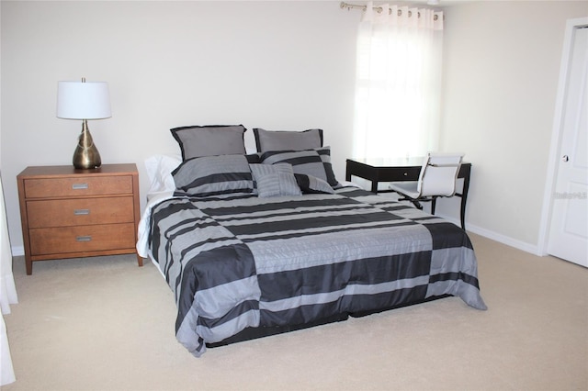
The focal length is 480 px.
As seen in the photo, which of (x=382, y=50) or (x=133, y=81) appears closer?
(x=133, y=81)

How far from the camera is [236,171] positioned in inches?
149

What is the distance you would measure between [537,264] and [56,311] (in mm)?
3620

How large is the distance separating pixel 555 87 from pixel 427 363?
273cm

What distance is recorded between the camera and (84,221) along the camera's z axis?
362cm

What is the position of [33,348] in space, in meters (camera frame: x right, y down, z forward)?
(-1.39, 0.82, 2.57)

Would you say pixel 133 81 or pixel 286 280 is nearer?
pixel 286 280

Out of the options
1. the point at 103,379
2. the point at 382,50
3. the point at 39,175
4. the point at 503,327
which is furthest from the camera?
the point at 382,50

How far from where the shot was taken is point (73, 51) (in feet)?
12.7

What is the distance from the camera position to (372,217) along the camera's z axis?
3.19m

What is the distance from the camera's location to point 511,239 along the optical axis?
447cm

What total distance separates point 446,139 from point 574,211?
1.62m

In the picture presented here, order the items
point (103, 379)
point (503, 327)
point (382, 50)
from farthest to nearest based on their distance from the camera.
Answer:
point (382, 50), point (503, 327), point (103, 379)

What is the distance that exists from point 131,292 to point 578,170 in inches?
141

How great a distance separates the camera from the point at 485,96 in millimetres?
4668

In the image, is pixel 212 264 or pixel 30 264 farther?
pixel 30 264

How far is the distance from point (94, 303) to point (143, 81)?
1938 millimetres

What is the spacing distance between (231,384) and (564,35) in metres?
3.65

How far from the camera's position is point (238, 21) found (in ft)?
14.1

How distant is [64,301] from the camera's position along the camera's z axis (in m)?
3.14

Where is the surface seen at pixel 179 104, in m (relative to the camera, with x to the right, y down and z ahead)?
(-1.01, -0.81, 4.24)

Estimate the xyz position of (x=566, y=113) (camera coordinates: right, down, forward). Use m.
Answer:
(2.23, -0.67, 3.93)

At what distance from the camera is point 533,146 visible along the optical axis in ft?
13.8
